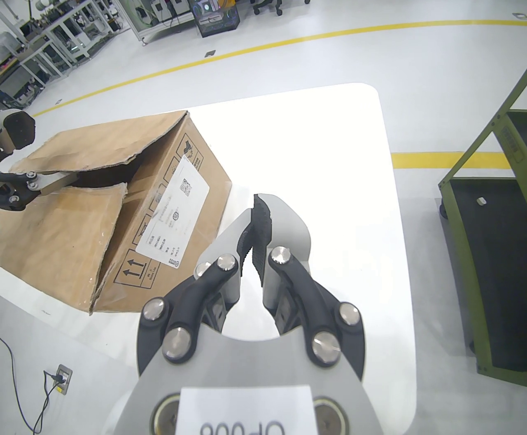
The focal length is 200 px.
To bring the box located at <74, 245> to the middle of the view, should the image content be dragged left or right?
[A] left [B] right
B
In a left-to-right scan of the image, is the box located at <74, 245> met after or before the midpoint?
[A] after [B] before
B
